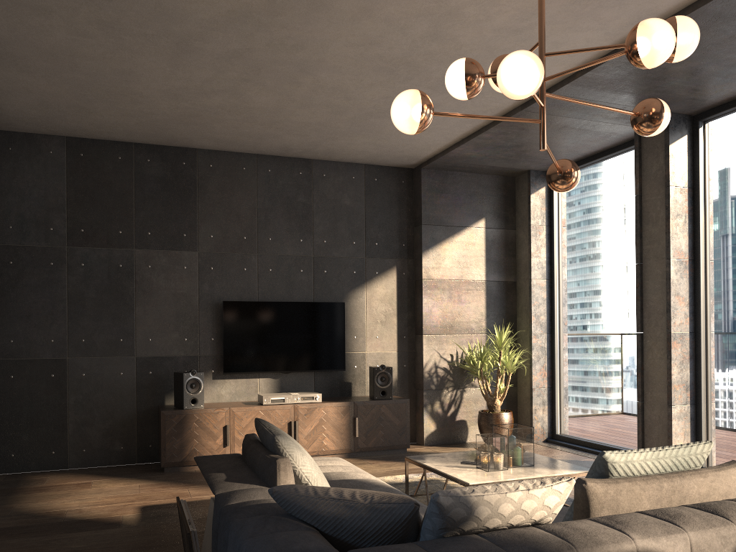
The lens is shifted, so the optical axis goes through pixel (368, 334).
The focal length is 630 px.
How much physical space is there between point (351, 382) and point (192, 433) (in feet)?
5.95

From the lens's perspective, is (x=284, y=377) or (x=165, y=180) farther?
(x=284, y=377)

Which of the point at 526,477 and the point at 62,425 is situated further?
the point at 62,425

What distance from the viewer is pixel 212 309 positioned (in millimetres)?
6278

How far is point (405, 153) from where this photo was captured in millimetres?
6482

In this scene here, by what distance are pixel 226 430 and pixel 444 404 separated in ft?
7.98

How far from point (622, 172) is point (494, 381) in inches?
101

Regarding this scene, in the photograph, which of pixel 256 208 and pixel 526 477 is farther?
pixel 256 208

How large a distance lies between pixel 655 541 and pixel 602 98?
3.93 meters

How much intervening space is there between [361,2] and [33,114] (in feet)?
10.6

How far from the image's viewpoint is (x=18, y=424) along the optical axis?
567 centimetres

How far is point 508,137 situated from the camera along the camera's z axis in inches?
230

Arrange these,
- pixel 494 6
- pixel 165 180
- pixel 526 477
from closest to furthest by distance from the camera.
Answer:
1. pixel 494 6
2. pixel 526 477
3. pixel 165 180

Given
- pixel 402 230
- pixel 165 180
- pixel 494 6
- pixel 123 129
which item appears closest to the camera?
pixel 494 6

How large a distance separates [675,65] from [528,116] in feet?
4.07

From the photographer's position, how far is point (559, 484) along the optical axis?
6.70 feet

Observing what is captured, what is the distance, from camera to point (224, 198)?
6323 millimetres

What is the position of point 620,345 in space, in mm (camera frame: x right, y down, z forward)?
(2441, 108, 6133)

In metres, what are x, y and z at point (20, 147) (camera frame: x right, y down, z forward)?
(-3.11, -1.67, 5.69)

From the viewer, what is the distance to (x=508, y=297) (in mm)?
7262

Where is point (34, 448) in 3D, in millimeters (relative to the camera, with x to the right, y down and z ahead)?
(-3001, 1033, 5717)

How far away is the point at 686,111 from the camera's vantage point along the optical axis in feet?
17.0

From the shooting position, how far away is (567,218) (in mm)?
6859
